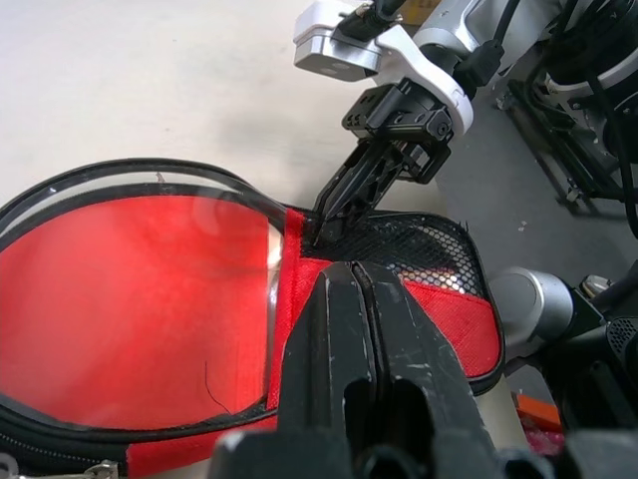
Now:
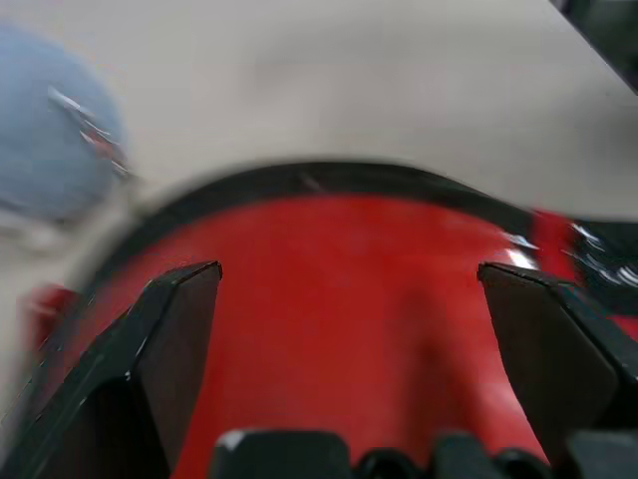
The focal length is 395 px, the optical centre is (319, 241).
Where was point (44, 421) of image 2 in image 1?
on the gripper
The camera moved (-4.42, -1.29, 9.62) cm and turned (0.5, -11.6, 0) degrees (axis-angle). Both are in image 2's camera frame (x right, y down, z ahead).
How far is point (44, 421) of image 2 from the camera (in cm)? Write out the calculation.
Match in image 1: it moves with the camera, so can't triangulate
Estimated depth: about 5.3 cm
